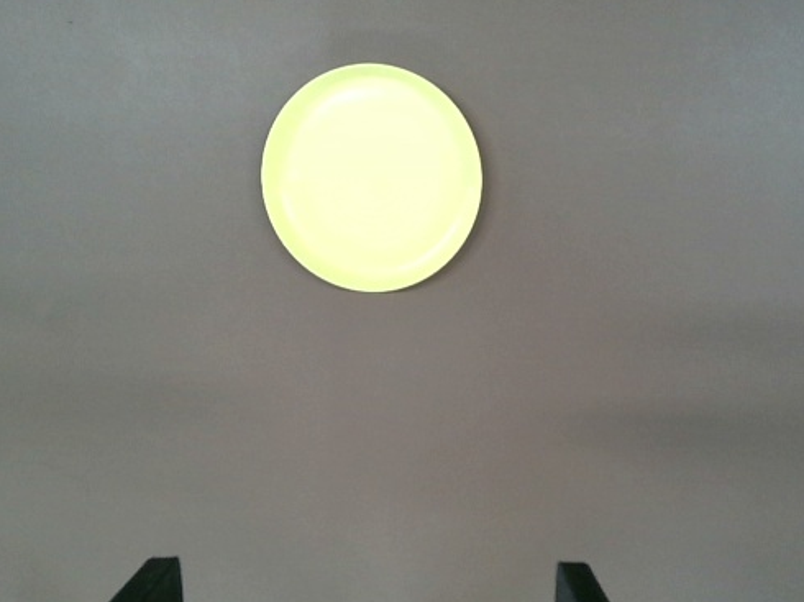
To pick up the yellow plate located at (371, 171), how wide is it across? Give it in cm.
~18.5 cm
